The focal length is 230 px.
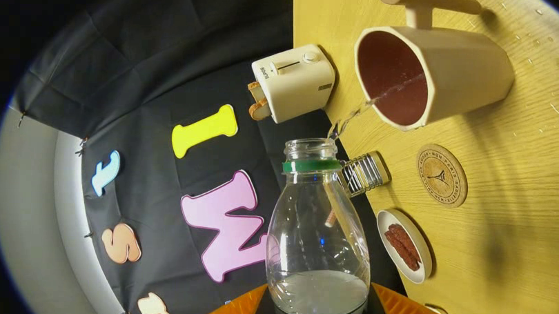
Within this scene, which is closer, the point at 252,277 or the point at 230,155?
the point at 252,277

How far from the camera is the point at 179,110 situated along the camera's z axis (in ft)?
3.03

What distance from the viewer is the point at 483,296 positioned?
0.15 m

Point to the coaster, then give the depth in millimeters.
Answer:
(442, 175), 231 millimeters

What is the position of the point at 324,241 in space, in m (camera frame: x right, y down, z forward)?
(0.020, 0.045, 0.098)

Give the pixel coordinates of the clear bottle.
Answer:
[318,262]

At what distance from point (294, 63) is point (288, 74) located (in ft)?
0.12

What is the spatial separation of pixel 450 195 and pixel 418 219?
136 millimetres

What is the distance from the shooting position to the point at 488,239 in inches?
6.18

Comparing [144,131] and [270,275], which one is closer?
[270,275]

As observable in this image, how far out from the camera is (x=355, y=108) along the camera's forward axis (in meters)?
0.46

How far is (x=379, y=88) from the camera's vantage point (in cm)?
16.1

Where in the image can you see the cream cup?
(449, 76)

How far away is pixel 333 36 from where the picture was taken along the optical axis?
0.39 meters

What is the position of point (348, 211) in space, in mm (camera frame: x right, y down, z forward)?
(35, 31, 107)

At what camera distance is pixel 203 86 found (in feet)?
3.09

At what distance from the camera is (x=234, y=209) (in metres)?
0.71

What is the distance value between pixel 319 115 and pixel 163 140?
0.65 meters

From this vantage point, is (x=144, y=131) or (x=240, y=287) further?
(x=144, y=131)

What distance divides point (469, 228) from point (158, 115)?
115.5 cm
